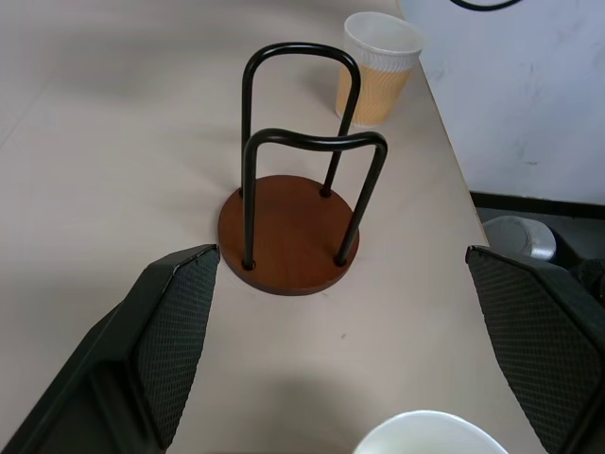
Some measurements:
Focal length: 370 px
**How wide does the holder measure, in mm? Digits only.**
71

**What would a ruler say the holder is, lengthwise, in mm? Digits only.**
153

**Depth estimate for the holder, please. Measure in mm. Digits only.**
281

